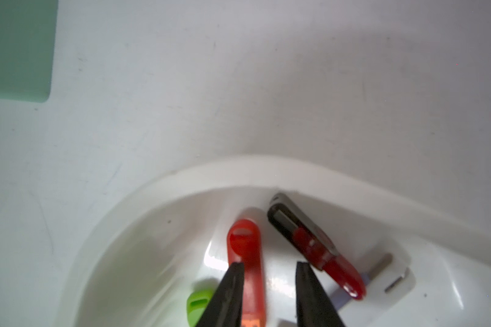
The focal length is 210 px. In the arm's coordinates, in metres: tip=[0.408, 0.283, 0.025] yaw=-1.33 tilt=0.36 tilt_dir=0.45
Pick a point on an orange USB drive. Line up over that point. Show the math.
Orange USB drive: at (245, 247)
Going straight down, the gripper lands at: (268, 252)
Offset right in the image ≈ -0.011 m
Offset up in the image ≈ 0.007 m
Image right, in the arm's axes = (cos(yaw), sin(yaw)) = (cos(-1.33), sin(-1.33)) = (0.238, -0.971)
Image up, in the arm's axes = (-sin(yaw), cos(yaw)) = (0.971, 0.238)
Move = offset right × image right + offset up × image up = -0.011 × (0.238, -0.971) + 0.007 × (0.971, 0.238) = (0.004, 0.012) m
Goal = tip + move = (0.408, 0.283) + (0.004, 0.012) = (0.412, 0.295) m
Distance to move = √(0.004² + 0.012²) = 0.013 m
Lined up before the move (within 0.02 m)? 0.013 < 0.02, so yes
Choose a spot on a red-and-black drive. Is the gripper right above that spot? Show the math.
Red-and-black drive: at (312, 244)
Going straight down, the gripper lands at: (268, 252)
Offset right in the image ≈ 0.023 m
Offset up in the image ≈ 0.012 m
Image right, in the arm's axes = (cos(yaw), sin(yaw)) = (cos(-1.33), sin(-1.33)) = (0.238, -0.971)
Image up, in the arm's axes = (-sin(yaw), cos(yaw)) = (0.971, 0.238)
Move = offset right × image right + offset up × image up = 0.023 × (0.238, -0.971) + 0.012 × (0.971, 0.238) = (0.017, -0.019) m
Goal = tip + move = (0.408, 0.283) + (0.017, -0.019) = (0.425, 0.264) m
Distance to move = √(0.017² + (-0.019)²) = 0.025 m
Lined up (within 0.02 m)? 0.025 ≥ 0.02, so no
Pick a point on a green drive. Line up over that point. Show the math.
Green drive: at (197, 304)
Going straight down, the gripper lands at: (268, 252)
Offset right in the image ≈ -0.037 m
Offset up in the image ≈ -0.026 m
Image right, in the arm's axes = (cos(yaw), sin(yaw)) = (cos(-1.33), sin(-1.33)) = (0.238, -0.971)
Image up, in the arm's axes = (-sin(yaw), cos(yaw)) = (0.971, 0.238)
Move = offset right × image right + offset up × image up = -0.037 × (0.238, -0.971) + (-0.026) × (0.971, 0.238) = (-0.034, 0.030) m
Goal = tip + move = (0.408, 0.283) + (-0.034, 0.030) = (0.374, 0.313) m
Distance to move = √((-0.034)² + 0.030²) = 0.045 m
Lined up before the move (within 0.02 m)? 0.045 ≥ 0.02, so no
